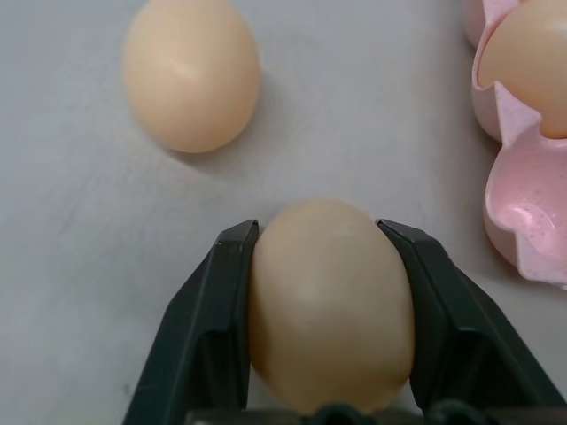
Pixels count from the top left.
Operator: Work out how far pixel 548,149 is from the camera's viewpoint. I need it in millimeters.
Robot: 105
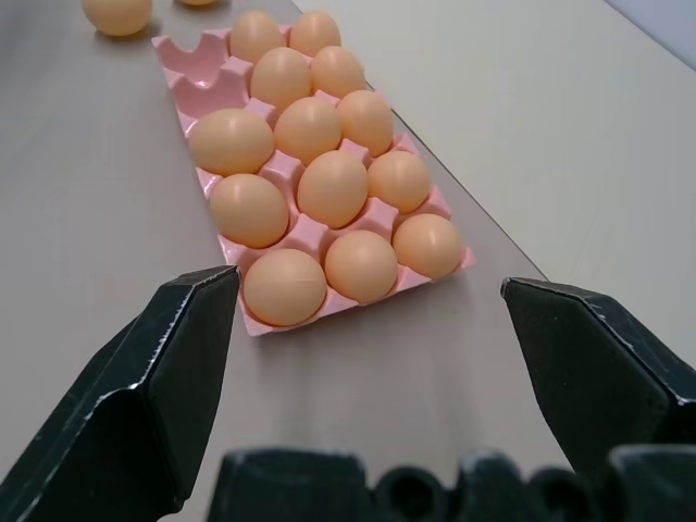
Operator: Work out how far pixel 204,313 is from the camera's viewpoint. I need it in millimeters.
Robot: 76
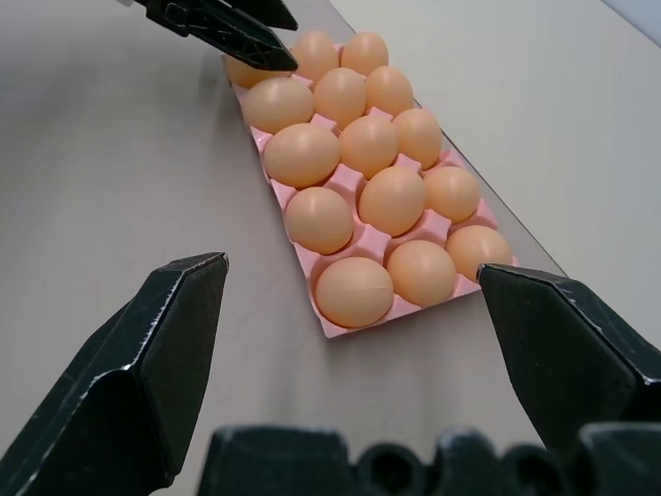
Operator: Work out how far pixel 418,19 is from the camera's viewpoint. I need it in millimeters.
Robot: 443
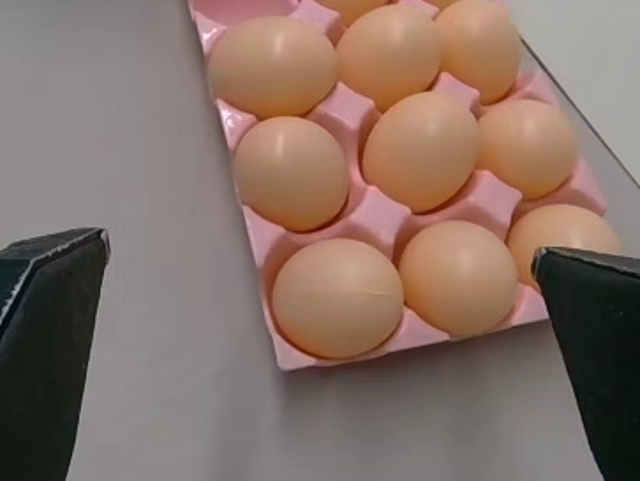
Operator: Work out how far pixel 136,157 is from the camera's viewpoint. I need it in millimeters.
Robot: 272
